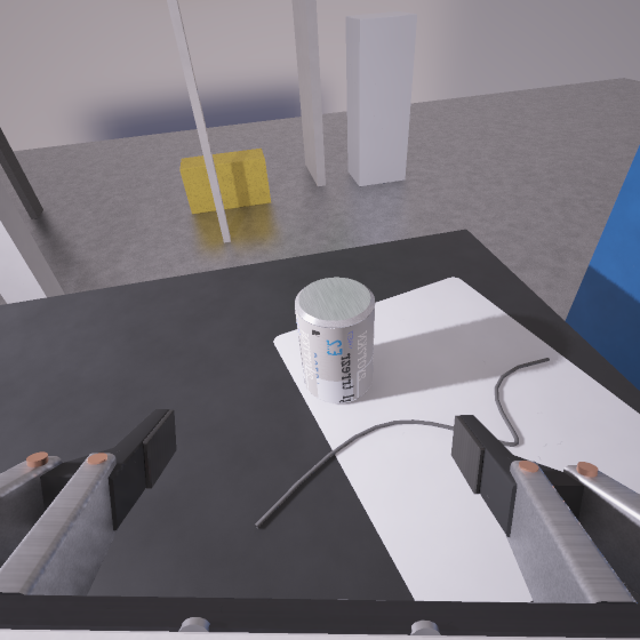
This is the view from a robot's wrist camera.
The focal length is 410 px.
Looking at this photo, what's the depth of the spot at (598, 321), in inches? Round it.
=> 32
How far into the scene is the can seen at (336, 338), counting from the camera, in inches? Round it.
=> 14
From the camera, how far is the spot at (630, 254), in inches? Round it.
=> 28
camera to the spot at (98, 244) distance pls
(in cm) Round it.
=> 242
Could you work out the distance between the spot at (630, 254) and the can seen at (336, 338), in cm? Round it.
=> 65
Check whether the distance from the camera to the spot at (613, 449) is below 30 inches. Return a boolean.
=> True
